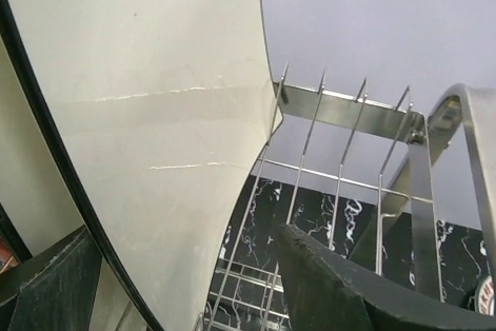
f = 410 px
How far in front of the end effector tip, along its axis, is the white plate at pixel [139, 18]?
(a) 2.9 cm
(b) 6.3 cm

b

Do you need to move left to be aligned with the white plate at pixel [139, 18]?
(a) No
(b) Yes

b

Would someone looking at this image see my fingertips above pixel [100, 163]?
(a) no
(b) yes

a

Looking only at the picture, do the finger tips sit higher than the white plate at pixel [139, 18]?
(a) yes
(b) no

b

